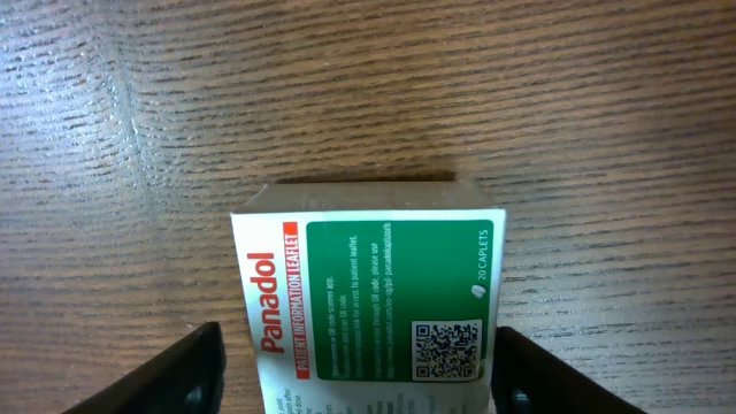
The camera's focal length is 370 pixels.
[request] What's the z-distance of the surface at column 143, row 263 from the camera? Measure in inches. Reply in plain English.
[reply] It's 4.0 inches away.
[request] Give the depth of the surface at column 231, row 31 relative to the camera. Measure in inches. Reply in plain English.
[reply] I'd say 3.3 inches.
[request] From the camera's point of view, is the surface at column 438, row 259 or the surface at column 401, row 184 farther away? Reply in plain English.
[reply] The surface at column 401, row 184 is deeper.
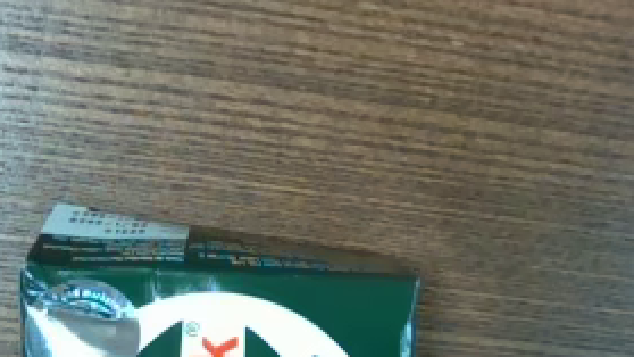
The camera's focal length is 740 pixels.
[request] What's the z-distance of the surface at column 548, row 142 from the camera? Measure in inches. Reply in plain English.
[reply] It's 5.8 inches away.
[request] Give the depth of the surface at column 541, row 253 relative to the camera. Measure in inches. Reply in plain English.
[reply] I'd say 5.8 inches.
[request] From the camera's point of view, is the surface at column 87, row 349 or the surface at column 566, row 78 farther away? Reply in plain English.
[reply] The surface at column 566, row 78 is deeper.
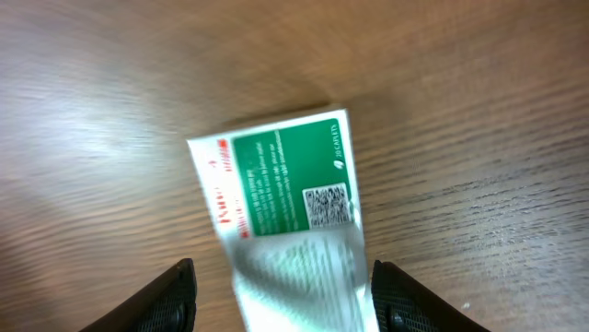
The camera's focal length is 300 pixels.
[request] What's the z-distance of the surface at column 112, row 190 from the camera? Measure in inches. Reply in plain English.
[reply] It's 5.3 inches away.
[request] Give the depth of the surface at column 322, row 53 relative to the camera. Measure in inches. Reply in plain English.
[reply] I'd say 4.3 inches.
